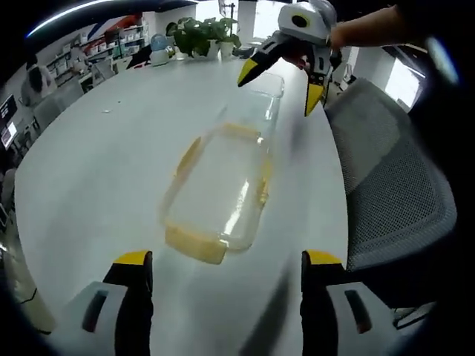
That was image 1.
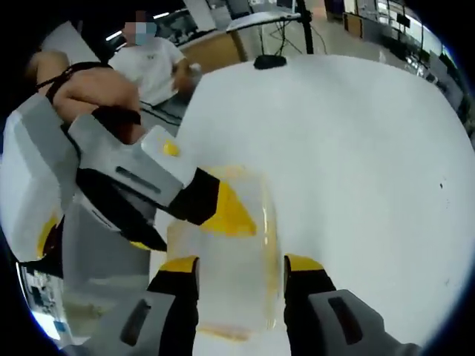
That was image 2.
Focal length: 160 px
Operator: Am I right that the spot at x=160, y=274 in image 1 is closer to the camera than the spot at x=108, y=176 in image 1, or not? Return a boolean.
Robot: true
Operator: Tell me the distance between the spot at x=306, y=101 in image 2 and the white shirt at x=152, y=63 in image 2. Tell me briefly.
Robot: Just about 93.4 centimetres.
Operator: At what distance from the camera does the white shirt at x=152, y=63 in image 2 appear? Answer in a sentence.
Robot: It's about 62.5 centimetres away.
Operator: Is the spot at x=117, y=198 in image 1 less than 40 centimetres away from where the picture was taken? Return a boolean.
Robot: true
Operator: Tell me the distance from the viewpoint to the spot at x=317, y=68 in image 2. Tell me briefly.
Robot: Depth: 31.1 centimetres.
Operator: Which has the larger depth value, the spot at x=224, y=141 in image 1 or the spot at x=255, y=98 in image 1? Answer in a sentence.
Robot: My answer is the spot at x=255, y=98 in image 1.
